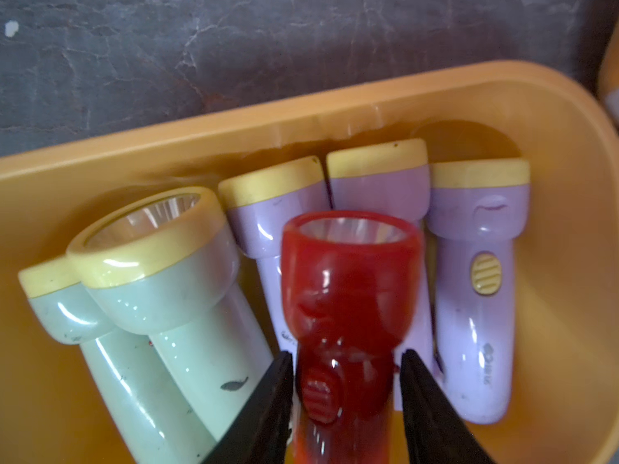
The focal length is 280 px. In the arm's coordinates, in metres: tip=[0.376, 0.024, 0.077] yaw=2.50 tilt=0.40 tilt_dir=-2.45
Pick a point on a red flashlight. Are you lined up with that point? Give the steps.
Red flashlight: pixel (352, 255)
Where the gripper would land: (344, 370)
Error right in the image ≈ -0.001 m
Error up in the image ≈ 0.041 m
Image right, in the arm's axes = (cos(yaw), sin(yaw)) = (cos(2.50), sin(2.50)) = (-0.801, 0.598)
Image up, in the arm's axes = (-sin(yaw), cos(yaw)) = (-0.598, -0.801)
Move = error right · image right + error up · image up = -0.001 · (-0.801, 0.598) + 0.041 · (-0.598, -0.801) = (-0.024, -0.033) m
New position = tip + move = (0.376, 0.024) + (-0.024, -0.033) = (0.352, -0.009) m
Distance to move = √((-0.024)² + (-0.033)²) = 0.041 m
Lined up (within 0.02 m)? 0.041 ≥ 0.02, so no
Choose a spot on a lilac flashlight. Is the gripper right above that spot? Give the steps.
Lilac flashlight: pixel (478, 212)
Where the gripper would land: (344, 370)
Error right in the image ≈ 0.058 m
Error up in the image ≈ 0.049 m
Image right, in the arm's axes = (cos(yaw), sin(yaw)) = (cos(2.50), sin(2.50)) = (-0.801, 0.598)
Image up, in the arm's axes = (-sin(yaw), cos(yaw)) = (-0.598, -0.801)
Move = error right · image right + error up · image up = 0.058 · (-0.801, 0.598) + 0.049 · (-0.598, -0.801) = (-0.076, -0.005) m
New position = tip + move = (0.376, 0.024) + (-0.076, -0.005) = (0.300, 0.019) m
Distance to move = √((-0.076)² + (-0.005)²) = 0.076 m
Lined up (within 0.02 m)? 0.076 ≥ 0.02, so no
